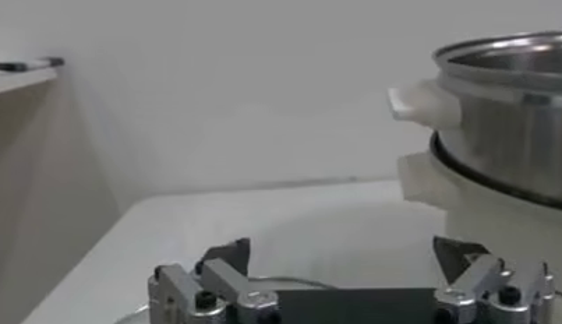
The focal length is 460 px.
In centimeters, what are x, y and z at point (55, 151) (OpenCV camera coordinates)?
(-34.4, -1.7, 72.9)

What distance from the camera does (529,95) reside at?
0.232 meters

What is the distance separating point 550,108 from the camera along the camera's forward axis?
0.735ft

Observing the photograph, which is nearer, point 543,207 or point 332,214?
point 543,207

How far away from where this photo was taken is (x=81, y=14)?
25.73 inches

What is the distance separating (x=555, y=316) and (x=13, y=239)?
80.1 centimetres

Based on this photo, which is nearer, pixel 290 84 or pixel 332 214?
pixel 332 214

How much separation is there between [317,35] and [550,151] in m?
0.440

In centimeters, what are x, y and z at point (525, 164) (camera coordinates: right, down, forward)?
(13.6, 0.1, 24.5)

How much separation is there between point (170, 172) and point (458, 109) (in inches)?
20.47

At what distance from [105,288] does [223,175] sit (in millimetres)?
259

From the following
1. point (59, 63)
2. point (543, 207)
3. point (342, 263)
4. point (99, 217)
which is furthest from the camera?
point (99, 217)

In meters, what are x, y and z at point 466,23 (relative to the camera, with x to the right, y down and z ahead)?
(0.253, -0.189, 0.597)

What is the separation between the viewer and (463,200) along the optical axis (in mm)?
296

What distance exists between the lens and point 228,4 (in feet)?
2.054

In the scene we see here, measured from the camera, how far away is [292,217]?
60.2cm

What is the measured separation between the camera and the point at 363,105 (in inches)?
25.71

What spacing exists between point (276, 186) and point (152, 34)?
0.929ft

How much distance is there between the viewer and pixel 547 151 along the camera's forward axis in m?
0.232

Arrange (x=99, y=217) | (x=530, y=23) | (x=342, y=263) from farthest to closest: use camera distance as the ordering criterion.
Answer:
1. (x=99, y=217)
2. (x=530, y=23)
3. (x=342, y=263)

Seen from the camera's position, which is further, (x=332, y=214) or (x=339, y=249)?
(x=332, y=214)

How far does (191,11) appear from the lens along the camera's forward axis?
63.5cm

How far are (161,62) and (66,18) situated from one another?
0.143m
